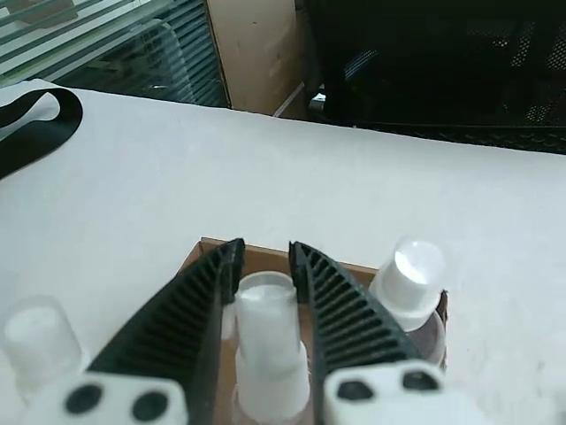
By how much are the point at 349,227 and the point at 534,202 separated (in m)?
0.169

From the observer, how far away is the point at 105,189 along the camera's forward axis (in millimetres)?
469

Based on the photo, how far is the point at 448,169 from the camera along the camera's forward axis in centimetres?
42.0

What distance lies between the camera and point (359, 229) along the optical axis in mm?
368

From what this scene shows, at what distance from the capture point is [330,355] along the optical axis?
0.300ft

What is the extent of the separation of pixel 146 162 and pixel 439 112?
42.6 cm

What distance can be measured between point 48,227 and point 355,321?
42.1 centimetres

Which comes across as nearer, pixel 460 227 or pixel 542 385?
pixel 542 385

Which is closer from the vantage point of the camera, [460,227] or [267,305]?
[267,305]

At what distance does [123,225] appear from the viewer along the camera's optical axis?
1.359 ft

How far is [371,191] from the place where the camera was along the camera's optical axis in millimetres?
407

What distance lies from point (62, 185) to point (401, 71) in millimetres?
480

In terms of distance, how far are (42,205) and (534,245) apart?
19.52 inches

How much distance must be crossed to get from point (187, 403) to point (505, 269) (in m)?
0.309

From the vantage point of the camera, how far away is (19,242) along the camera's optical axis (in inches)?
16.30

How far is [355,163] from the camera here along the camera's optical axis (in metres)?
0.448

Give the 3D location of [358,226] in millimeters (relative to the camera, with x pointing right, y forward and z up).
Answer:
(75, 372, -17)

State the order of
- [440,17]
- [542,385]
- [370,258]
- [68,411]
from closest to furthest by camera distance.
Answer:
[68,411], [542,385], [370,258], [440,17]

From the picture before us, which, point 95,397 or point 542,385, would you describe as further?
point 542,385

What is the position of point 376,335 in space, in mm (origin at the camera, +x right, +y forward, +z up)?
(23, 94, -30)

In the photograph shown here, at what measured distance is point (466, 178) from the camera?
40.5 centimetres

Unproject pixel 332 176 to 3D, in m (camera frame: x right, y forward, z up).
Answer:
(0.059, 0.434, 0.034)

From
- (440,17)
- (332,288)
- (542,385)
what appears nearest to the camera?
(332,288)
